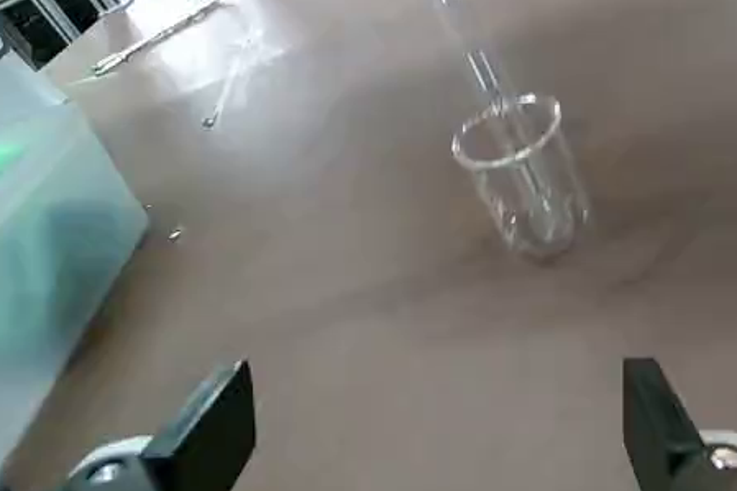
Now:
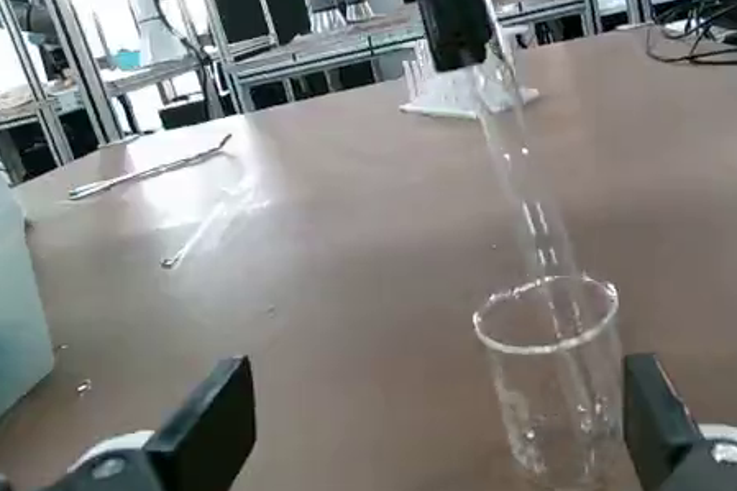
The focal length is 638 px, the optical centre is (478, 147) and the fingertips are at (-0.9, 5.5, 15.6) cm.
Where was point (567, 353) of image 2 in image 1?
[521, 164]
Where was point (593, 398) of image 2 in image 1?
[540, 194]
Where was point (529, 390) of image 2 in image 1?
[503, 191]
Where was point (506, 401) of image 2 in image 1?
[488, 201]
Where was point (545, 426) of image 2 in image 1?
[518, 215]
